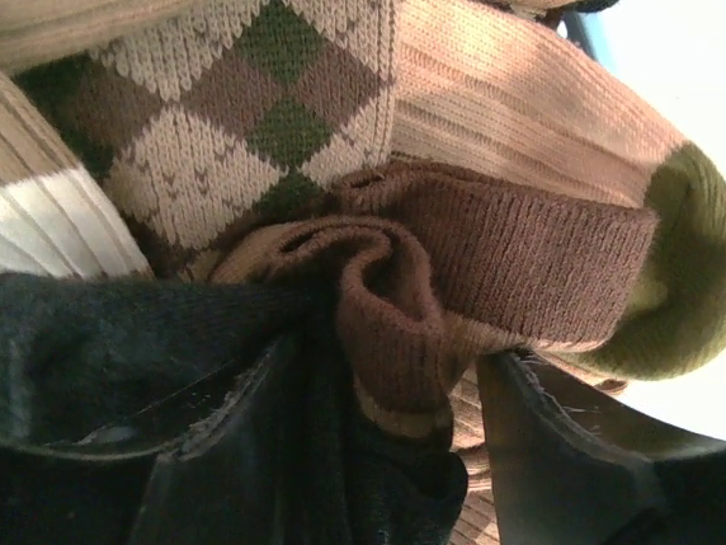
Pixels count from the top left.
Distance from the bunched brown sock cuff seen at (x=401, y=325) to the black sock seen at (x=46, y=351)? Tell me briefly.
roughly 6.8 cm
what depth is the bunched brown sock cuff seen at (x=401, y=325) at
Tell me briefly.
Around 9.6 cm.
So how far away from us is pixel (x=698, y=297) in this picture? Tell me briefly.
I'd estimate 12.2 cm.
Guess how far the black sock seen at (x=46, y=351) is from the lens. Tell me briefly.
Somewhere near 10.7 cm.
From pixel (x=698, y=297), how far is pixel (x=268, y=469)? Tell me briefly.
My estimate is 10.3 cm.
